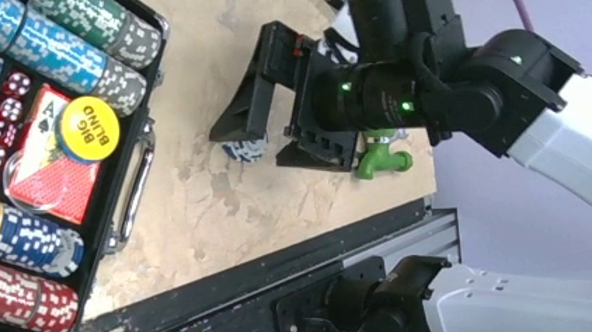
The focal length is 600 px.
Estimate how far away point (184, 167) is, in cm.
58.5
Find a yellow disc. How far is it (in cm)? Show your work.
Position in the image: (90, 128)
Edge pixels: (89, 97), (89, 161)
Apparent span = 161 − 97 = 64 px
Real span ≈ 5.0 cm
Distance from the camera = focal length × real span / apparent span = 600 × 5.0 / 64 = 46.9 cm
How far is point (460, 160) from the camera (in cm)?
87.3
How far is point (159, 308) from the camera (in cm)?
57.0
